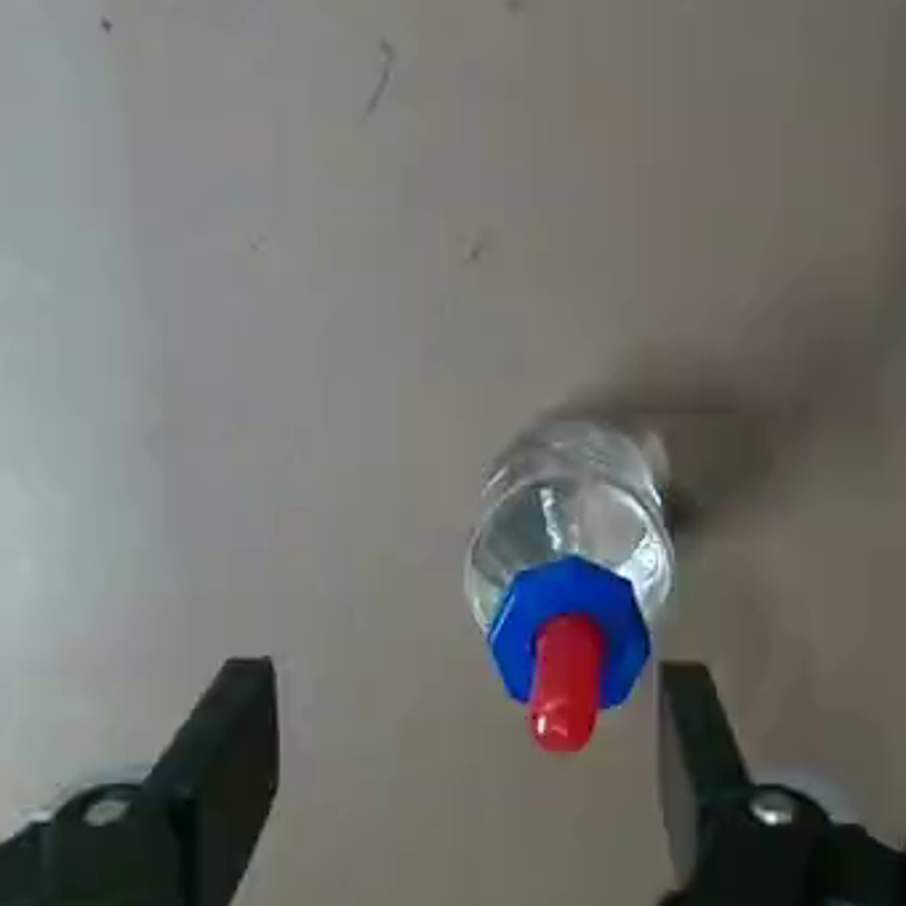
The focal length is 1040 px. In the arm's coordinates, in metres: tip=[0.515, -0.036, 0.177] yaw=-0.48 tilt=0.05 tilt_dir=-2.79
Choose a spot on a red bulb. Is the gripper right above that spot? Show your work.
Red bulb: at (568, 683)
Spot straight below the gripper: (518, 439)
Gap right in the image ≈ 0.015 m
Gap up in the image ≈ -0.024 m
Image right, in the arm's axes = (cos(yaw), sin(yaw)) = (cos(-0.48), sin(-0.48)) = (0.887, -0.462)
Image up, in the arm's axes = (-sin(yaw), cos(yaw)) = (0.462, 0.887)
Move = gap right × image right + gap up × image up = 0.015 × (0.887, -0.462) + (-0.024) × (0.462, 0.887) = (0.002, -0.028) m
Target = tip + move = (0.515, -0.036) + (0.002, -0.028) = (0.517, -0.064) m
Length of the move = √(0.002² + (-0.028)²) = 0.028 m
Lined up (within 0.02 m)? 0.028 ≥ 0.02, so no
